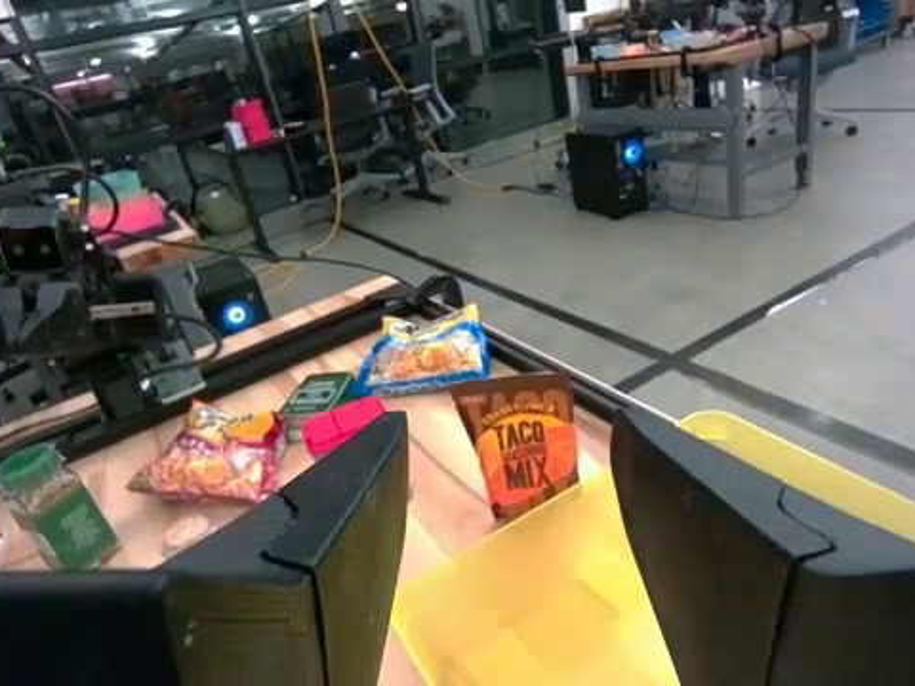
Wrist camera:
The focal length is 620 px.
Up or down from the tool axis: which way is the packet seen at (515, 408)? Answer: down
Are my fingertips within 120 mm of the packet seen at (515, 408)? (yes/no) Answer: no
